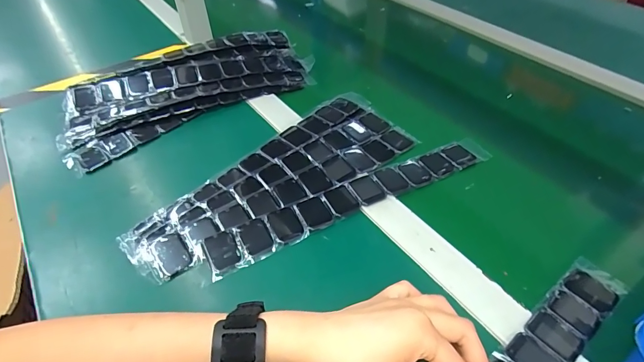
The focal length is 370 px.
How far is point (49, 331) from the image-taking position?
0.252 m

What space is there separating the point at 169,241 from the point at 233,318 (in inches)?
5.63

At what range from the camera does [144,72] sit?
1.737ft

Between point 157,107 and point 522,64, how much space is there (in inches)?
57.70

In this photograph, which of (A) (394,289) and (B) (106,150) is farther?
(B) (106,150)

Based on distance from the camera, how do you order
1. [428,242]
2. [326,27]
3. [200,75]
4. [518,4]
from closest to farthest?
[428,242] < [200,75] < [518,4] < [326,27]

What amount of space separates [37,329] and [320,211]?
0.246 meters

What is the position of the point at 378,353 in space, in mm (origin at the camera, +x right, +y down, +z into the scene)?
(38, 114, 245)

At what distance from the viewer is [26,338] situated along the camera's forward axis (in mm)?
245

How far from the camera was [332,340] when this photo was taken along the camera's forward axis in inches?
9.79

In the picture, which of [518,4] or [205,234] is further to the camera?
[518,4]

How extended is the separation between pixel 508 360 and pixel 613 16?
808mm

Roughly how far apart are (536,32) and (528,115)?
822 mm

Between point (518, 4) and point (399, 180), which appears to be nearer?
point (399, 180)

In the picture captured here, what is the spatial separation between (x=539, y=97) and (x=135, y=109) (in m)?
1.593

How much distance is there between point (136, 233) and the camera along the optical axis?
37.4 centimetres

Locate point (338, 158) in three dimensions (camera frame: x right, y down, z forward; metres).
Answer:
(0.020, -0.027, 0.447)

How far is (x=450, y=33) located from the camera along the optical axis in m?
1.535

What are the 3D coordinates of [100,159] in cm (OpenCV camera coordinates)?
(-27.5, -2.6, 46.1)

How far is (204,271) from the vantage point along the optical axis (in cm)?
34.9

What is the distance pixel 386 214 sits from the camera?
0.390 meters

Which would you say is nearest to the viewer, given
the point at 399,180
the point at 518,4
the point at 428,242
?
the point at 428,242

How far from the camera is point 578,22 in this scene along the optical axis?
0.811m
